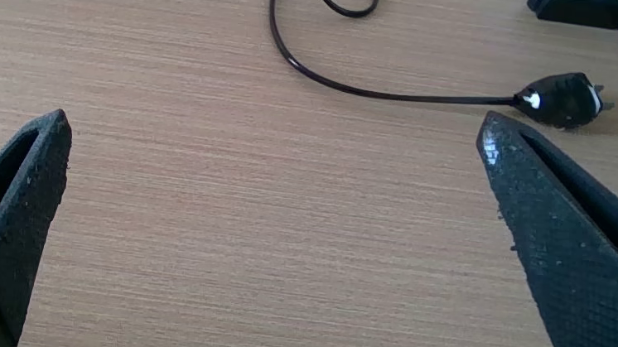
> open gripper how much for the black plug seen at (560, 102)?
3.0 centimeters
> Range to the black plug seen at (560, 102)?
29.1 centimeters
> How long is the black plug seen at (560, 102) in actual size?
4.5 centimeters
